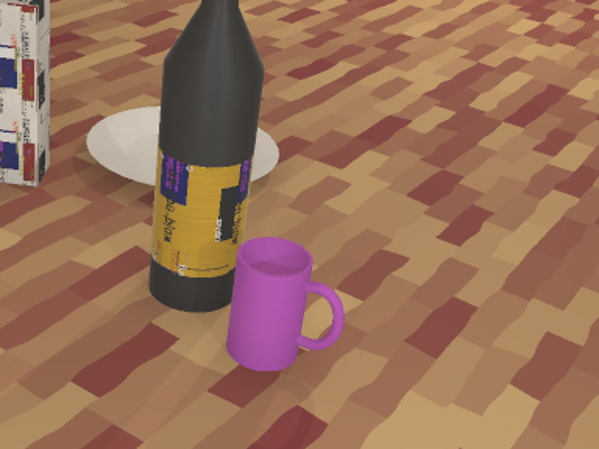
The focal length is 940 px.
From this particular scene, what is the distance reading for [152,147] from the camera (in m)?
1.176

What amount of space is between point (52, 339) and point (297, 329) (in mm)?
219

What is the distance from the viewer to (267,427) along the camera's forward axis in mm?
762

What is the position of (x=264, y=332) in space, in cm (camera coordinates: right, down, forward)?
(-3.0, 9.3, 80.4)

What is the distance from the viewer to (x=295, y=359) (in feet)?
2.774

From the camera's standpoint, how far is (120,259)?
94.7 centimetres

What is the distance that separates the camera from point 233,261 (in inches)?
34.63

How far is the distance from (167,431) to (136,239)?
296 millimetres

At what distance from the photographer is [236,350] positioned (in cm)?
82.5

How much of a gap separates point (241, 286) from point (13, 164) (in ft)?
1.275

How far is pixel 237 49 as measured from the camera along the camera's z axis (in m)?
0.778

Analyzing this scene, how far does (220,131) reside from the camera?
0.795 metres

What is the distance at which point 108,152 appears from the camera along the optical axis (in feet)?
3.710

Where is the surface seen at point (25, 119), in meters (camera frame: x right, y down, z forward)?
(-0.303, -0.117, 1.013)

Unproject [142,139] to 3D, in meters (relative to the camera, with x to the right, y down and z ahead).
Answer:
(-0.201, -0.110, 1.193)
